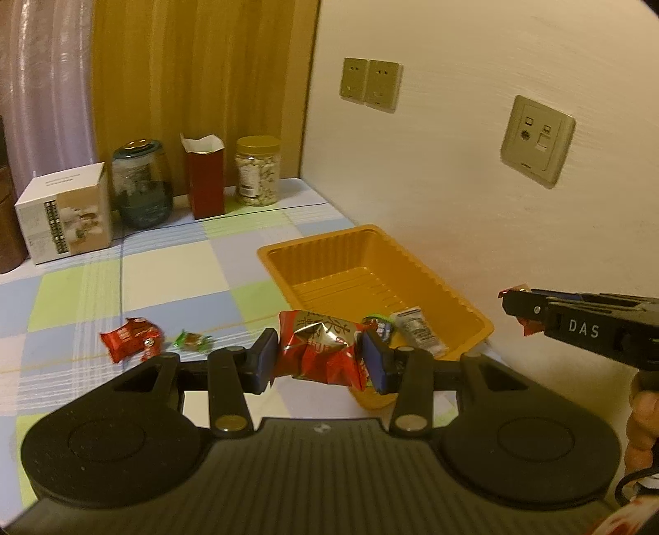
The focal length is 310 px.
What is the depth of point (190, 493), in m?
0.038
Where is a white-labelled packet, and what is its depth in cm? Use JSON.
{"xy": [418, 329], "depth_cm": 38.4}
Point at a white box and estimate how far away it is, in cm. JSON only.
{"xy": [66, 213], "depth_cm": 40.4}
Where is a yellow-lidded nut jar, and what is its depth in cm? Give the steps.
Location: (258, 170)
Edge pixels: (237, 170), (279, 170)
Span in pixels = 279 - 237 = 42 px
Physical span: about 8.9 cm
Distance from the camera = focal length * physical span / span in pixels = 310 * 8.9 / 42 = 65.7 cm
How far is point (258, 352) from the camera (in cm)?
11.1
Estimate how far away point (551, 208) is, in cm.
28.2
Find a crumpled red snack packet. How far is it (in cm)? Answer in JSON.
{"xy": [318, 350], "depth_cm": 13.8}
